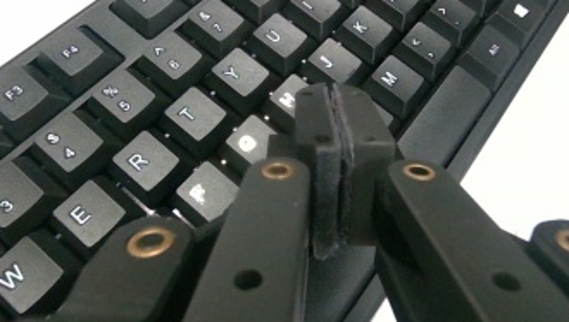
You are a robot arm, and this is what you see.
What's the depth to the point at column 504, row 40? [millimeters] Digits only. 128
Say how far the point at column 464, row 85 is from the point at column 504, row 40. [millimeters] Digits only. 27
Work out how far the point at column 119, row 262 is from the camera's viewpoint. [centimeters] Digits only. 6.1
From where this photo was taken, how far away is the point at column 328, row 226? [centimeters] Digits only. 8.7
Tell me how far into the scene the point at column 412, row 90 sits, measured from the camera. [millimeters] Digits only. 117
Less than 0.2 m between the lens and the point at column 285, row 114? Yep.
